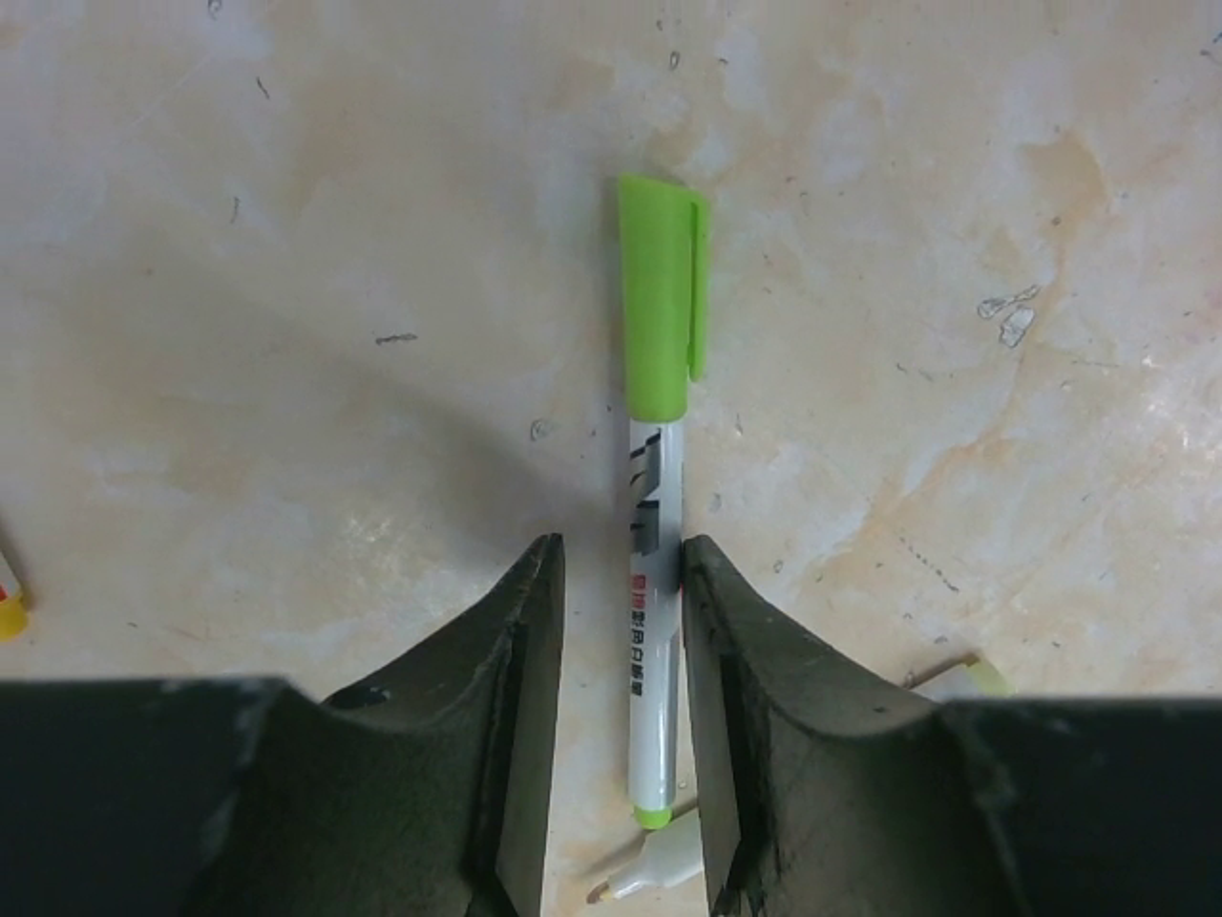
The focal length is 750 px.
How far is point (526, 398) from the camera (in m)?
0.140
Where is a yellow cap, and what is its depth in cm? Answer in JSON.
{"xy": [14, 619], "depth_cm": 13.7}
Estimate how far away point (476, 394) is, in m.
0.139
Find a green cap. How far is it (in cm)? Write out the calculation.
Location: (663, 218)
Endpoints: (664, 184), (664, 421)
Apparent size = 421 - 184 = 237 px
Actual size: about 4.1 cm
Distance from the camera = focal length * actual size / apparent size = 750 * 4.1 / 237 = 13.0 cm
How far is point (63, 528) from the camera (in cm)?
13.8
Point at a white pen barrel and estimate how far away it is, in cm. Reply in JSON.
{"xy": [655, 444], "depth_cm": 14.0}
